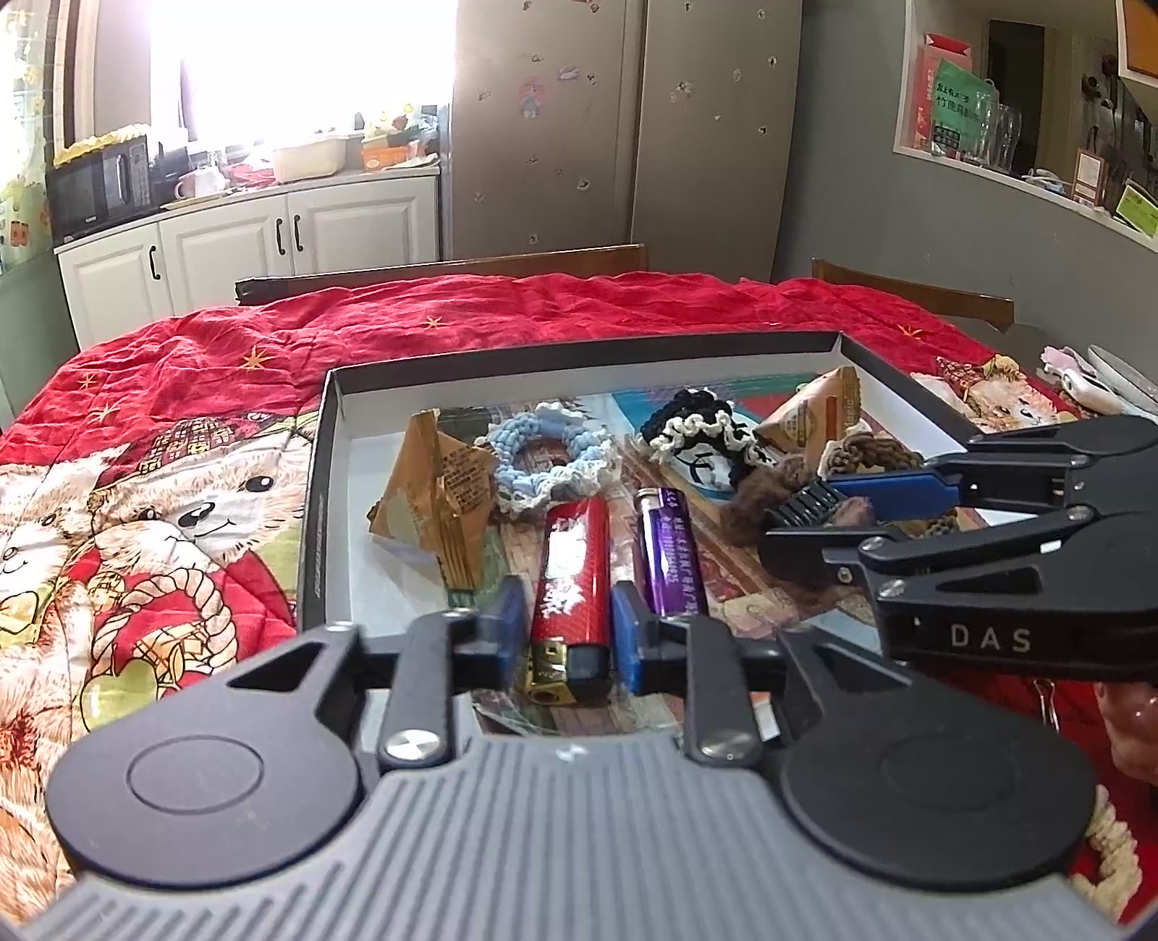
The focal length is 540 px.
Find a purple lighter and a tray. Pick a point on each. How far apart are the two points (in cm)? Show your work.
Purple lighter: at (670, 554), depth ≈ 18.5 cm
Tray: at (330, 464), depth ≈ 20.3 cm
Difference in the image plane ≈ 13.6 cm
Depth difference = 20.3 − 18.5 = 1.8 cm
Distance = √(difference in the image plane² + depth difference²) = √(13.6² + 1.8²) = 13.7 cm
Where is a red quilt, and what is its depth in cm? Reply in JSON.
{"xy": [507, 312], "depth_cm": 40.8}
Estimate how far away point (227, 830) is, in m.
0.039
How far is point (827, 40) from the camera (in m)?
1.026
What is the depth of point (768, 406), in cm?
30.0
